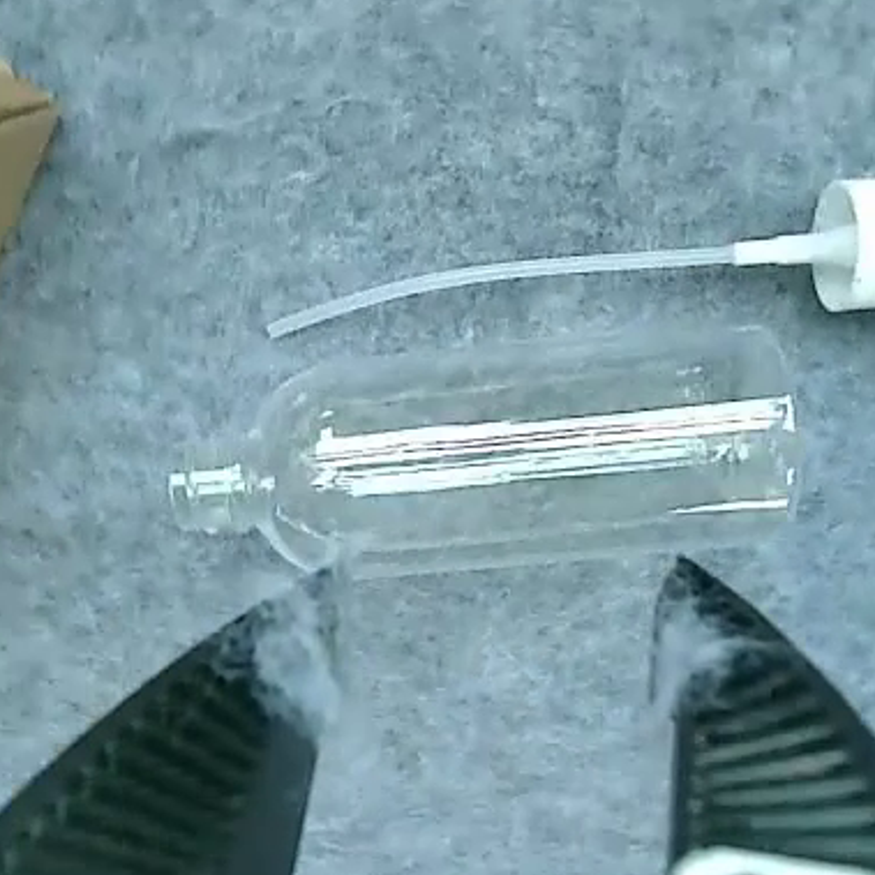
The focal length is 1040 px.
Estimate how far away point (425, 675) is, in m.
0.236
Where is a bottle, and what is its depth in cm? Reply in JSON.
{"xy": [578, 449], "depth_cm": 21.4}
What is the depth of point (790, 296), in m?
0.201
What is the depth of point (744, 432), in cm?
21.1
